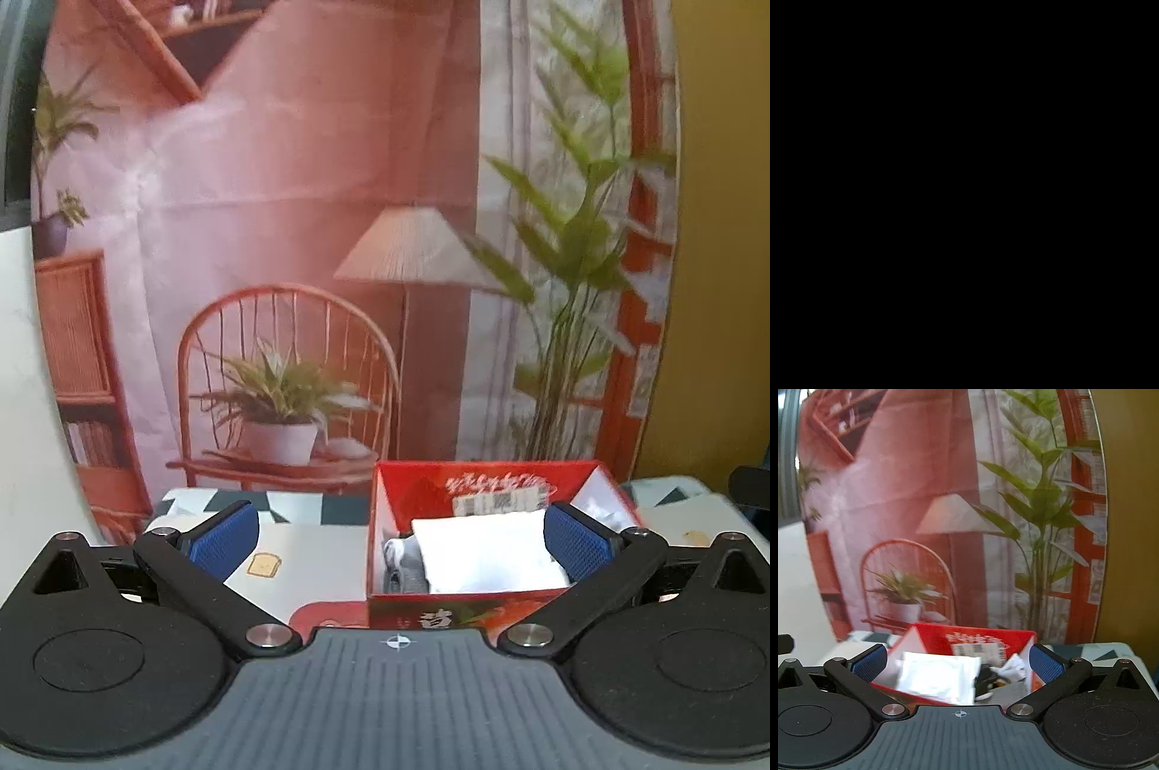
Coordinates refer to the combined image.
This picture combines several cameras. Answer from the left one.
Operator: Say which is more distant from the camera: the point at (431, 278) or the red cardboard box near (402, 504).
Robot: The point at (431, 278), by depth.
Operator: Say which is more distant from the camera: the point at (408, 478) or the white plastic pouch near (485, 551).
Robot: The point at (408, 478), by depth.
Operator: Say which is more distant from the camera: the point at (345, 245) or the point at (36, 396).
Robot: The point at (36, 396), by depth.
